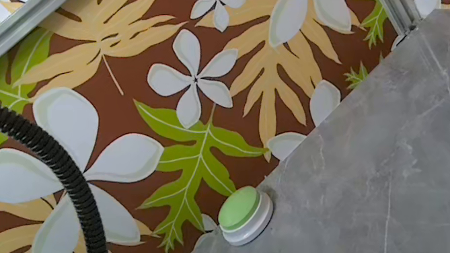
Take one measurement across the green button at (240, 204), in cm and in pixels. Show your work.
Actual size ≈ 7.1 cm
Opposite edges: (222, 228), (254, 188)
Size in the image = √((254 - 222)² + (228 - 188)²) = 51 px
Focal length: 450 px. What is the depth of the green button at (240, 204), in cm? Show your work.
Distance from the camera = focal length · actual size / size in the image = 450 · 7.1 / 51 = 62.6 cm
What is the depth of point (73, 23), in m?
0.653
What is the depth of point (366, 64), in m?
0.855
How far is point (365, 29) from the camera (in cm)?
84.0
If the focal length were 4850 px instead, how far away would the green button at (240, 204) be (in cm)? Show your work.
Distance from the camera = focal length · actual size / size in the image = 4850 · 7.1 / 51 = 675.2 cm
